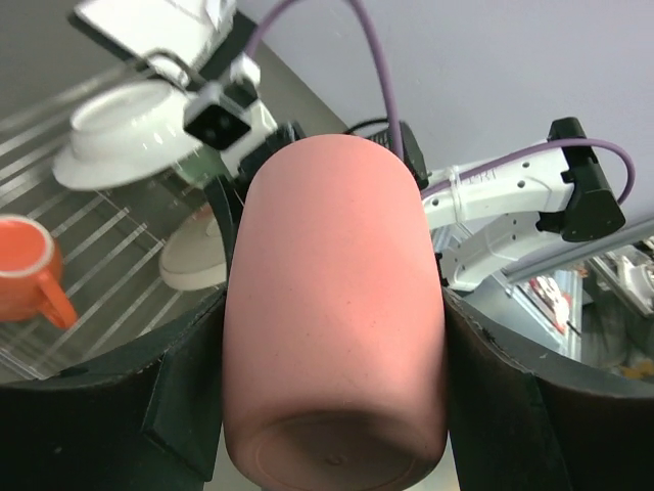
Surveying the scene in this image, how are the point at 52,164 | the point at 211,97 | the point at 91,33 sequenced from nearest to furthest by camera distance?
the point at 211,97, the point at 52,164, the point at 91,33

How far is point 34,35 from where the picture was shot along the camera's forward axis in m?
0.556

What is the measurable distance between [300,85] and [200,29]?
0.222 metres

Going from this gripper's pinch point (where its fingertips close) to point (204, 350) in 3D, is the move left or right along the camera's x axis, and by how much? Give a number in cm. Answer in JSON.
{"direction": "left", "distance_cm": 3.5}

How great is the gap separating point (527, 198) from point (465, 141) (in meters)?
0.461

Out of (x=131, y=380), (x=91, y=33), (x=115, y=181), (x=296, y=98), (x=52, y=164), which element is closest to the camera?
(x=131, y=380)

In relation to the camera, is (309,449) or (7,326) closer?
(309,449)

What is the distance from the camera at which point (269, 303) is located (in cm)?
10.1

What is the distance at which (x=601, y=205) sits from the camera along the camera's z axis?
0.406m

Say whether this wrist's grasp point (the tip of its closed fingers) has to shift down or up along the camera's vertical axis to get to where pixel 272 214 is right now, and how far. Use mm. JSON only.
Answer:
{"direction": "up", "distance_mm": 29}

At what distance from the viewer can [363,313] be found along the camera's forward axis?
96mm

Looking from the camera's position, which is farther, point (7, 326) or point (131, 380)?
point (7, 326)

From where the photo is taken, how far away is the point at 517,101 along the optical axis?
0.744 meters

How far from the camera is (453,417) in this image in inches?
4.59

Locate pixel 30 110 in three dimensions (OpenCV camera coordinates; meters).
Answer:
(-0.391, -0.175, 0.511)

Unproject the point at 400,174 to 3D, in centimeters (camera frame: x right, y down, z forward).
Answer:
(2.3, -2.5, 13.8)

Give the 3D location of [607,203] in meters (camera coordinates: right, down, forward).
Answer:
(0.282, -0.044, 0.404)

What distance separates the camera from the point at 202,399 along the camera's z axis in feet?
0.345

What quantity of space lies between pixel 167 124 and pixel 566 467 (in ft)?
1.512

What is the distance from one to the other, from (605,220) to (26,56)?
755mm

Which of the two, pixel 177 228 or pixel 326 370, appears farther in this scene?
pixel 177 228

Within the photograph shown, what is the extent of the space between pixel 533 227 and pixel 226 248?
37.6 centimetres

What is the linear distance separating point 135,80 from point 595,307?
1.598 m

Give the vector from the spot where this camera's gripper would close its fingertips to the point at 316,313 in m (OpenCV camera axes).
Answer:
(-0.005, -0.003, -0.054)

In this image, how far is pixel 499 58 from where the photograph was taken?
710 mm

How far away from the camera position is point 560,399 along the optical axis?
0.198 feet

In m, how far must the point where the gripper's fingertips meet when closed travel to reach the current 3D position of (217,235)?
0.337
